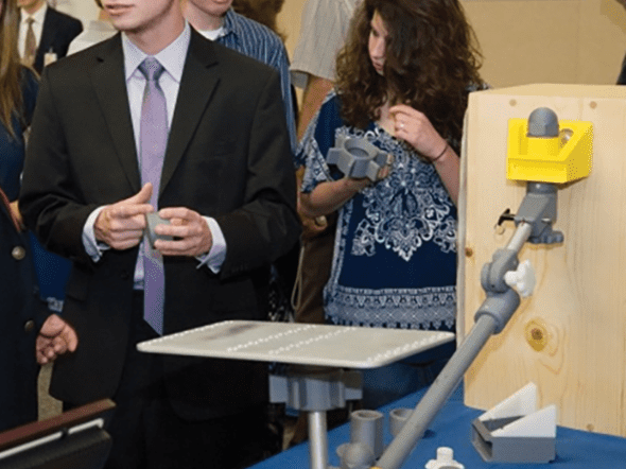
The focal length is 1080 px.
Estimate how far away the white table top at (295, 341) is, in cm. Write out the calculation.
Endpoints: (138, 349), (452, 333)
Actual span ≈ 36.9 cm
Span in pixels = √((452 − 138)² + (349 − 333)²) = 314 px
Depth = focal length × actual span / span in pixels = 1080 × 36.9 / 314 = 126.9 cm
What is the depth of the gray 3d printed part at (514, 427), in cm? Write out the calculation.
Endpoints: (472, 422), (556, 422)
Actual span ≈ 12.7 cm
Span in pixels = 556 − 472 = 84 px
Depth = focal length × actual span / span in pixels = 1080 × 12.7 / 84 = 163.3 cm
